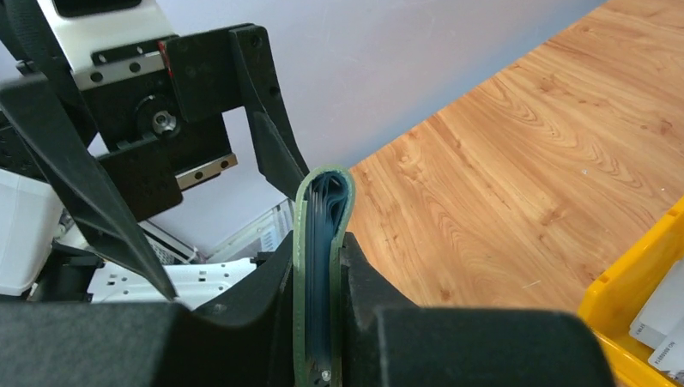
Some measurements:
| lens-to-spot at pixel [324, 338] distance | 0.11 m. |
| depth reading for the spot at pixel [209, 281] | 0.45 m. |
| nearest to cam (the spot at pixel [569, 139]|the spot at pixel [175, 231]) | The spot at pixel [569, 139]. |
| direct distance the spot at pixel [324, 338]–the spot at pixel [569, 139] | 0.55 m. |
